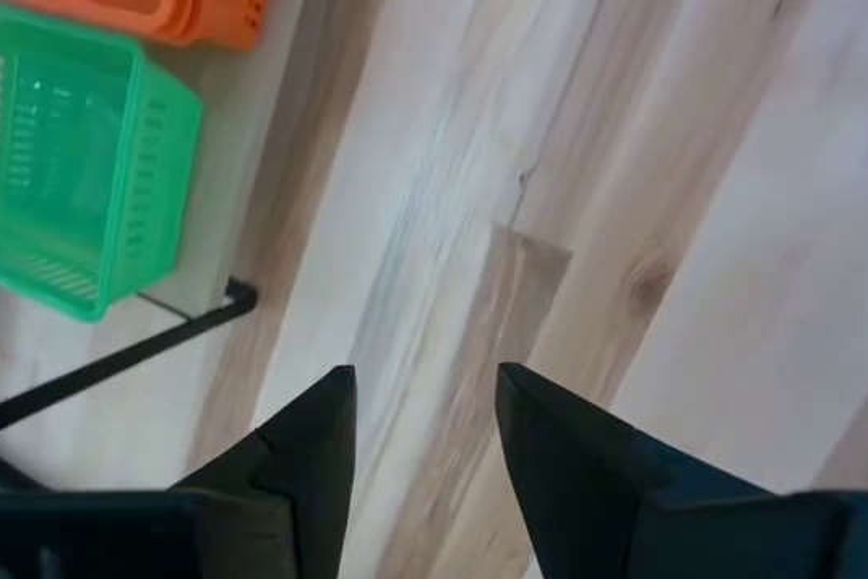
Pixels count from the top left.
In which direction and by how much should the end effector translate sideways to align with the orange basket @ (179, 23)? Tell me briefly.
Looks like 3.1 inches left.
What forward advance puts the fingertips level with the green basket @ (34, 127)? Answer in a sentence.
The green basket @ (34, 127) is 8.0 inches ahead.
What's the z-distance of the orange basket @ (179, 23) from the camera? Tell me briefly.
Depth: 7.1 inches.
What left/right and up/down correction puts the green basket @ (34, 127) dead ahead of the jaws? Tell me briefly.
7.9 inches left and 1.8 inches up, roughly.
